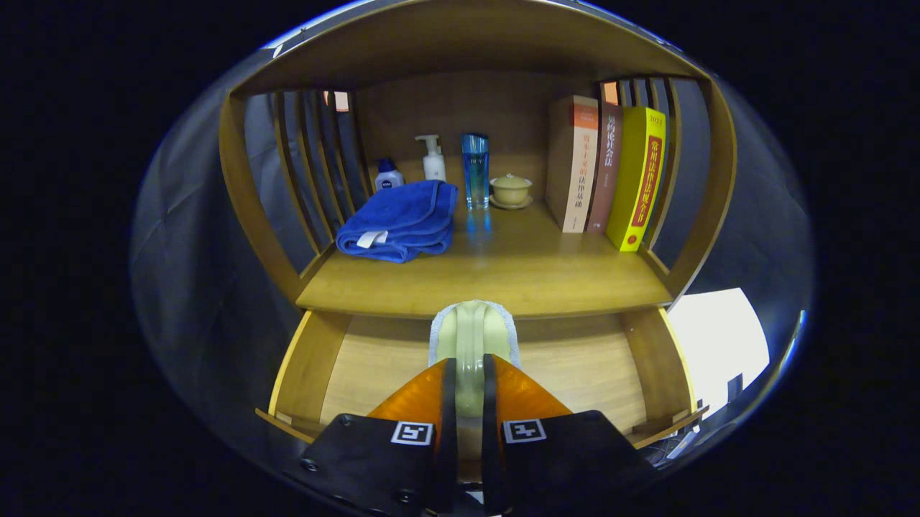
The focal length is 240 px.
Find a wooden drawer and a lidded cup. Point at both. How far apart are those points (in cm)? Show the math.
Wooden drawer: at (307, 368), depth ≈ 24.8 cm
Lidded cup: at (512, 189), depth ≈ 41.8 cm
Offset in the image plane ≈ 45.6 cm
Depth offset = 41.8 - 24.8 = 17.0 cm
Total distance = √(offset in the image plane² + depth offset²) = √(45.6² + 17.0²) = 48.7 cm
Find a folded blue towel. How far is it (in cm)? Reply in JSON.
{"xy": [399, 218], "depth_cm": 33.1}
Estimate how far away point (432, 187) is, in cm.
35.5
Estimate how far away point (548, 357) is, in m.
0.320
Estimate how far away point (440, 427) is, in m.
0.069
